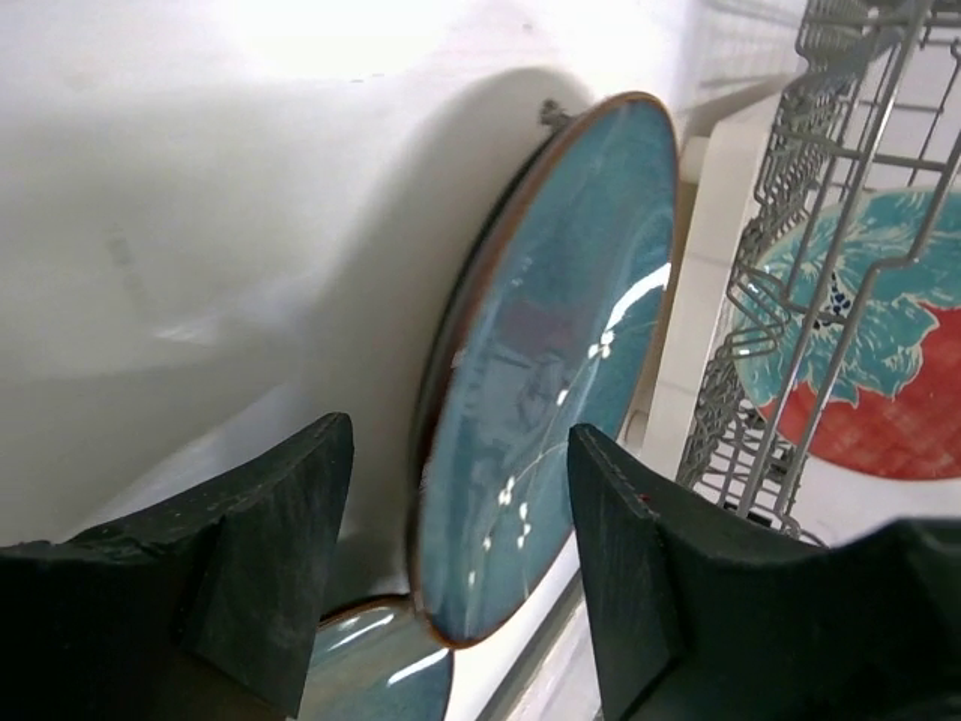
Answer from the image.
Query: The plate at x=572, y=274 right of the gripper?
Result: yes
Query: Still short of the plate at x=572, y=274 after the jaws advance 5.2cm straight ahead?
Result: yes
